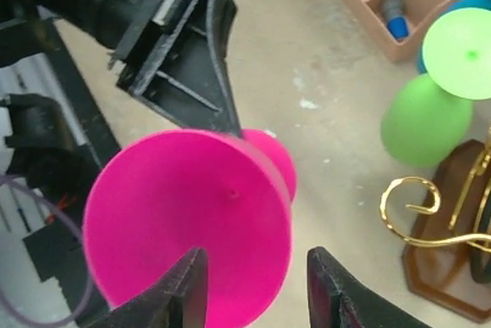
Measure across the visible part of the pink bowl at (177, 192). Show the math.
True size ≈ 8.2 cm
Edge pixels: (91, 191), (288, 264)
Size in the image = √((288 - 91)² + (264 - 191)²) = 210 px
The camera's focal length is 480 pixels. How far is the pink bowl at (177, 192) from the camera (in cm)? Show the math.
Distance from the camera = focal length × true size / size in the image = 480 × 8.2 / 210 = 18.7 cm
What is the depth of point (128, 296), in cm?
19.7
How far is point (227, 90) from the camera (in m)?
0.330
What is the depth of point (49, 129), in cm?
51.5
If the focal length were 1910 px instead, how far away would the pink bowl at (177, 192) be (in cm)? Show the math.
Distance from the camera = focal length × true size / size in the image = 1910 × 8.2 / 210 = 74.6 cm
